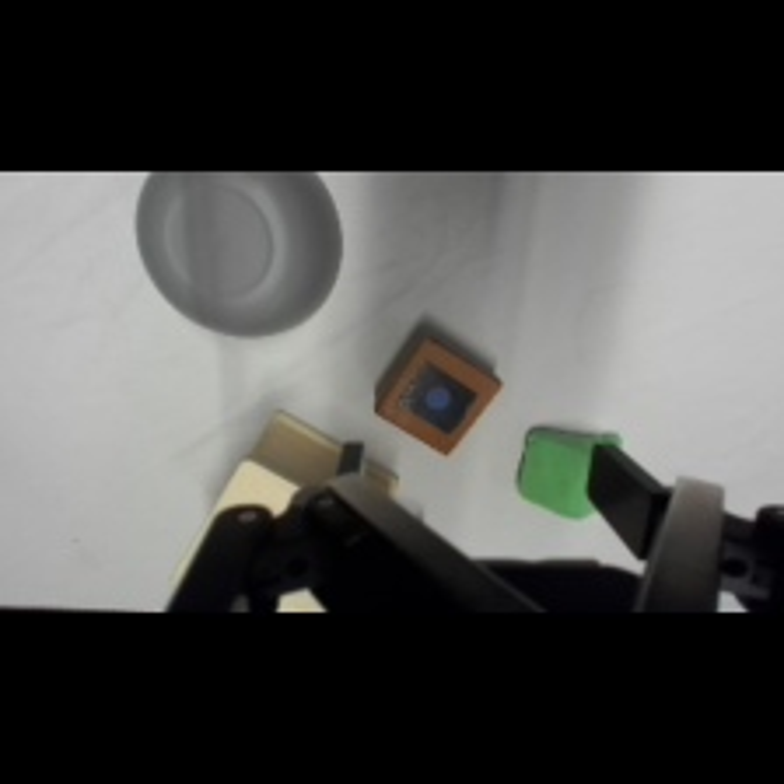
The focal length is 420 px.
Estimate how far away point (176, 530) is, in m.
0.492
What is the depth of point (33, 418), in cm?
44.6
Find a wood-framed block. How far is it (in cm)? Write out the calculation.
Position in the image: (435, 397)
Edges: (397, 370), (474, 419)
Size in pixels = sqrt((474 - 397)^2 + (419 - 370)^2) = 91 px
True size: about 8.8 cm
Depth = focal length * true size / size in pixels = 420 * 8.8 / 91 = 40.6 cm
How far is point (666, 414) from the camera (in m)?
0.445
